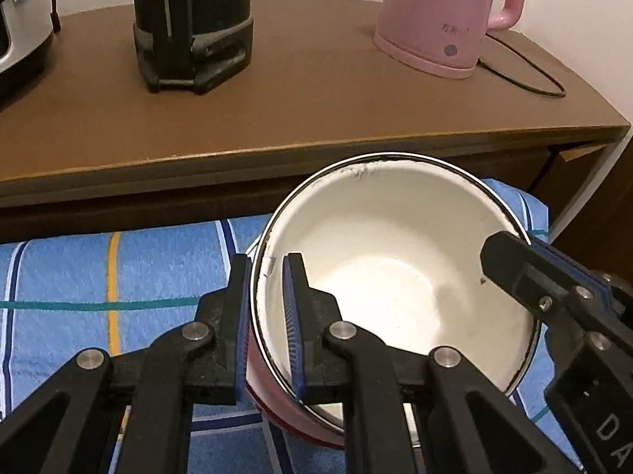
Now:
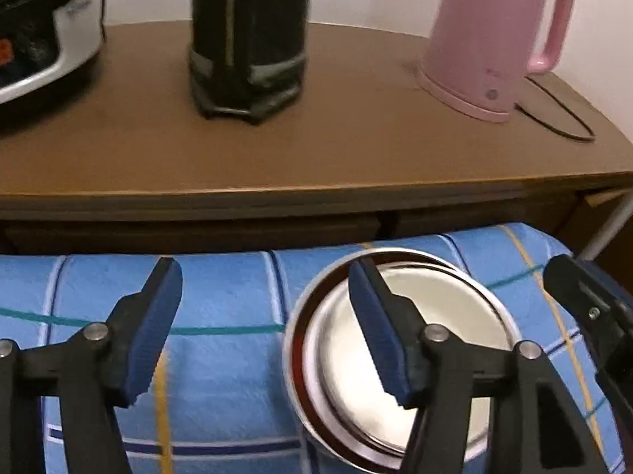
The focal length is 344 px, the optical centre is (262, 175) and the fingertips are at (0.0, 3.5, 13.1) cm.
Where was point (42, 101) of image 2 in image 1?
out of view
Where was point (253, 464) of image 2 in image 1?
[213, 441]
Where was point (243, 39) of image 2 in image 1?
[182, 9]
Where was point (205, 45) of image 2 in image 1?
[147, 21]
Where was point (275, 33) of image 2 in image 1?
[214, 0]
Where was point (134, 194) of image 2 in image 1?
[82, 170]
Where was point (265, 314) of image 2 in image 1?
[219, 283]
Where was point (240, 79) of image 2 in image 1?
[183, 49]
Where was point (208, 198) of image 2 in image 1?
[153, 169]
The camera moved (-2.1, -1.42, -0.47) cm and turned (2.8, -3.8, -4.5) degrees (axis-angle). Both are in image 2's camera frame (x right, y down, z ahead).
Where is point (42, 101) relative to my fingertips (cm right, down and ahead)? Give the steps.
In image 1: out of view, so can't triangulate
Depth ≈ 26.7 cm
Right of the camera ≈ -20.6 cm
Down from the camera ≈ -7.0 cm
Offset = (right, down, depth) - fingertips = (-20.6, -7.0, 26.7) - (0.0, 3.5, 13.1) = (-20.6, -10.5, 13.6) cm
Between the fingers? no
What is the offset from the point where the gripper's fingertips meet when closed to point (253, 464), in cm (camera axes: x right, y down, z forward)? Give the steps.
In image 1: (213, 441)
Lens distortion: too large to triangulate
Depth ≈ 13.7 cm
Right of the camera ≈ -0.5 cm
Down from the camera ≈ 15.7 cm
Offset = (right, down, depth) - fingertips = (-0.5, 15.7, 13.7) - (0.0, 3.5, 13.1) = (-0.5, 12.2, 0.6) cm
Between the fingers? no
